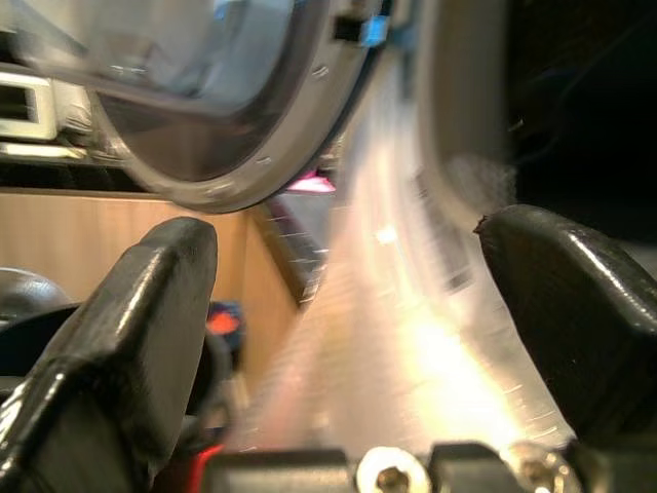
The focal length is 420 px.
* **the point at x=478, y=366 vs the point at x=188, y=377 nearer:** The point at x=188, y=377.
* **range to the point at x=193, y=353:** 8.0 centimetres.
* **the point at x=354, y=15 z-depth:** 27.6 centimetres.
* **which farther the point at x=453, y=154 or the point at x=510, y=238:** The point at x=453, y=154.
* **lens-to-point at x=236, y=23 distance:** 32.2 centimetres.
* **distance between the point at x=478, y=366 and the point at x=354, y=15:** 23.4 centimetres.
